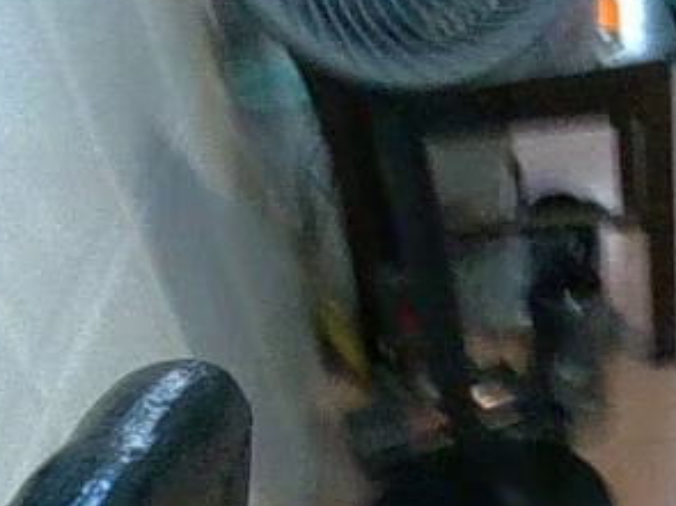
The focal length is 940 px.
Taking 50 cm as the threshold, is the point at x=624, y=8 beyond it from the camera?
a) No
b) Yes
b)

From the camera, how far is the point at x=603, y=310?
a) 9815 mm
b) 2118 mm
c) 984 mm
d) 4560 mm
c)

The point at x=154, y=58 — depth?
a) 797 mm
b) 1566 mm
a)

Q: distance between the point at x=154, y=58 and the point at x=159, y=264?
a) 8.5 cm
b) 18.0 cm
b)

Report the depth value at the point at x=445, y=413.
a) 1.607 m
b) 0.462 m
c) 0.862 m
c)

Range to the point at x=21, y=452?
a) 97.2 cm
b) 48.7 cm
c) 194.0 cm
b)

